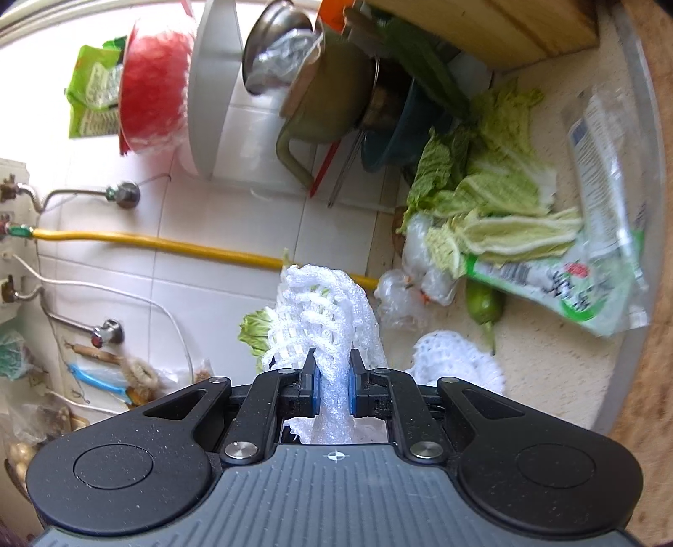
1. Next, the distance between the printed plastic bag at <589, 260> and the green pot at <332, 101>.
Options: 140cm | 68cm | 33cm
33cm
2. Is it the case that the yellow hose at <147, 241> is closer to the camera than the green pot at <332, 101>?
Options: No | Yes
No
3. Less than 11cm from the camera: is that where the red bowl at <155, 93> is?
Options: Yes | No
No
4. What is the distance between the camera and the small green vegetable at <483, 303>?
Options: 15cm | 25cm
25cm
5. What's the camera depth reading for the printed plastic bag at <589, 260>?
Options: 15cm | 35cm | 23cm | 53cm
15cm
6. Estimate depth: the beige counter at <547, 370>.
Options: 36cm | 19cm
19cm
